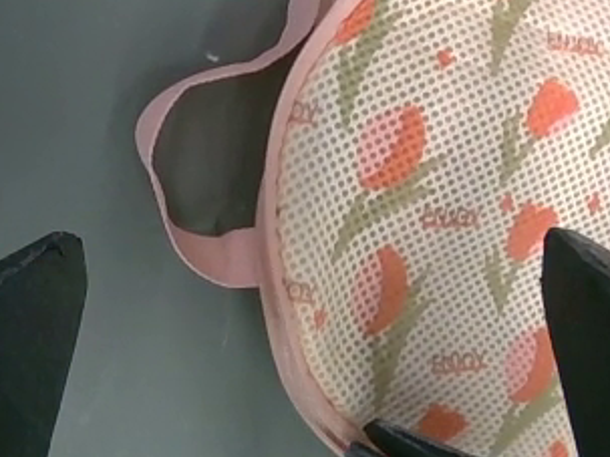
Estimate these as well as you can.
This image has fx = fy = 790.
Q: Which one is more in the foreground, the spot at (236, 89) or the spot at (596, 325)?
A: spot at (596, 325)
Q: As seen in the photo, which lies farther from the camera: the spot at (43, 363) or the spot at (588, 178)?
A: spot at (588, 178)
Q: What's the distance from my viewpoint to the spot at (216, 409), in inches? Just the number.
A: 11.5
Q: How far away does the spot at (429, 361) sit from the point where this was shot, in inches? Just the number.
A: 10.7
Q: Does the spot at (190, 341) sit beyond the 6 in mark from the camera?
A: yes
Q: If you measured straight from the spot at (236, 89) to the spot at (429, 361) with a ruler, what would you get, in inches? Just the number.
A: 4.5
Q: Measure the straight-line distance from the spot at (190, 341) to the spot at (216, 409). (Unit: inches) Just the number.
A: 1.1
